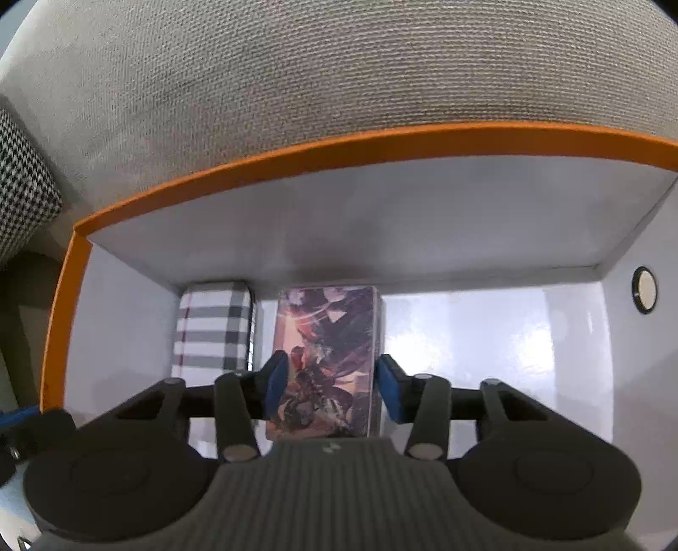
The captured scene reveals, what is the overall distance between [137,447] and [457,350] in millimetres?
139

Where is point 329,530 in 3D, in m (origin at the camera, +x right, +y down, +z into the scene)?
(-0.001, 0.037, 0.038)

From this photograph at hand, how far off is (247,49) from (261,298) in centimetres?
13.8

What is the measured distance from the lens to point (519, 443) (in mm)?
53

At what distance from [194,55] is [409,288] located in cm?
15.0

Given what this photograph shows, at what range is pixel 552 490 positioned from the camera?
3.9cm

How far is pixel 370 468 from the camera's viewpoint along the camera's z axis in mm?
52

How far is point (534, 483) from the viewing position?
0.138 feet

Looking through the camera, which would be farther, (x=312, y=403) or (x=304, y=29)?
(x=312, y=403)

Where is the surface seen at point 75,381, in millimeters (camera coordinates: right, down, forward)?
(-125, 45, 113)

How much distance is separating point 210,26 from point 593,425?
244 mm

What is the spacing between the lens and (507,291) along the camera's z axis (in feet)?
0.484

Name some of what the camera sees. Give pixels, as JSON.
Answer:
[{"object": "illustrated box", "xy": [326, 339]}, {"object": "plaid box", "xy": [212, 326]}]

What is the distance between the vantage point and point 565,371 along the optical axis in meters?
0.124

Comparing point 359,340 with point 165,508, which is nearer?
point 165,508

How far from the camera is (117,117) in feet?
0.371

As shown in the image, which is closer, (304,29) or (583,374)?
(304,29)

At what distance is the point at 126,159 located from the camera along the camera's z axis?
13.3 centimetres
